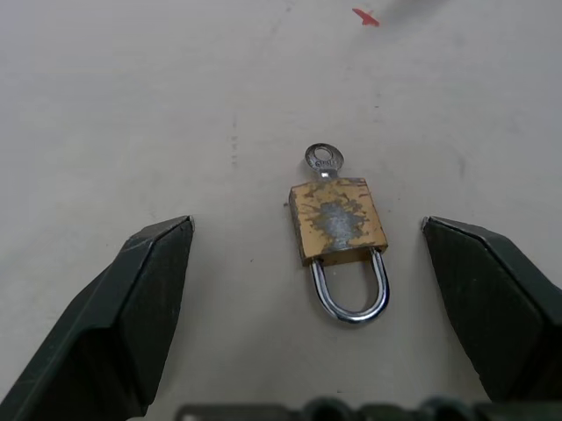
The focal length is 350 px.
Query: what depth is the padlock seen at (338, 222) at
Result: ~3.8 inches
Query: How far away from the viewer does point (356, 379) sit?
Result: ~3.3 inches
Query: I want to know how far point (443, 303) is from the camera.
Result: ~3.5 inches
Query: Is the separation between point (327, 194) and the camera under 2.9 inches?
Result: no
Query: How much distance separates the camera from point (334, 259)?
Result: ~3.8 inches
Query: In terms of distance to the camera, which is greater: point (375, 12) or point (246, 147)?
Result: point (375, 12)
